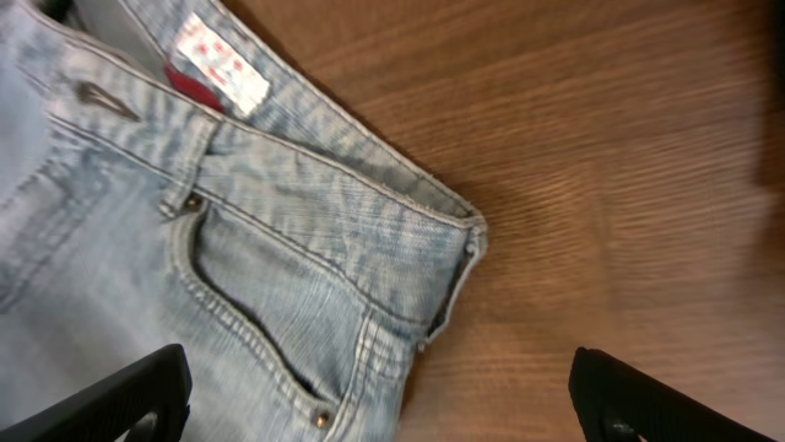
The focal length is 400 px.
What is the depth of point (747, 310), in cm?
13.3
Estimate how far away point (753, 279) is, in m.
0.13
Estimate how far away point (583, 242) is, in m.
0.15
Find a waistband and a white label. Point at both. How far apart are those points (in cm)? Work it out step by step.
Waistband: at (290, 163), depth ≈ 16.8 cm
White label: at (200, 44), depth ≈ 18.0 cm
Difference in the image plane ≈ 7.1 cm
Depth difference = 18.0 − 16.8 = 1.2 cm
Straight-line distance = √(difference in the image plane² + depth difference²) = √(7.1² + 1.2²) = 7.2 cm
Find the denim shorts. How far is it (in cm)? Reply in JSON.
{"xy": [233, 231], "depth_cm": 18.3}
